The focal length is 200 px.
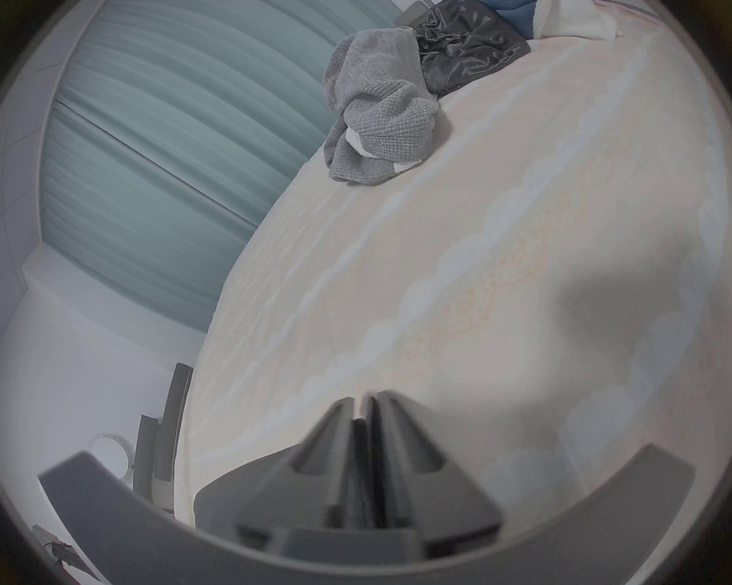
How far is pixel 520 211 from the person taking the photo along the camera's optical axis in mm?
71

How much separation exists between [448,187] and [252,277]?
0.445m

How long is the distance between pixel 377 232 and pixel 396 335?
0.255 feet

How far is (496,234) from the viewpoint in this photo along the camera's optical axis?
7.7cm

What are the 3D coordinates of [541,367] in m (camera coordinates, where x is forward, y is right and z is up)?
(0.047, 0.052, -0.022)

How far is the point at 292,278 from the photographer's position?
219mm

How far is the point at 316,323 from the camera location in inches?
5.67

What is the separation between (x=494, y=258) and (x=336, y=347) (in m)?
0.094

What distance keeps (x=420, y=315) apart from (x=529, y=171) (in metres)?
0.088

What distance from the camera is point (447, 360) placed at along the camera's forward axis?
0.071 meters

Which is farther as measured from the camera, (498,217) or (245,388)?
(245,388)

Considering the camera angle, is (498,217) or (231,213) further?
(231,213)

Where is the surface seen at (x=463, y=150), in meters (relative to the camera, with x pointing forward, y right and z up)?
(0.113, 0.066, 0.095)

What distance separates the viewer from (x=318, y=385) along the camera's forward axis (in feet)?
0.373

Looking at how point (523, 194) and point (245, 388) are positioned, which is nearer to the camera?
point (523, 194)

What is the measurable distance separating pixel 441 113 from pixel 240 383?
0.373m

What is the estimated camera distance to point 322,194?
0.294 m

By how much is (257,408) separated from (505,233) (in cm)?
21.9

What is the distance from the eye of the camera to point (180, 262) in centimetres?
134.1

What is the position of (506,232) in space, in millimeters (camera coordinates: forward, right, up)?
(73, 58, 25)

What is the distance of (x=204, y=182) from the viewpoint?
1017 millimetres

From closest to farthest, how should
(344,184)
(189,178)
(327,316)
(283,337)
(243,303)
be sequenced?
(327,316)
(283,337)
(344,184)
(243,303)
(189,178)

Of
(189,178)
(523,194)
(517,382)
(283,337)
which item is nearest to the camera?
(517,382)
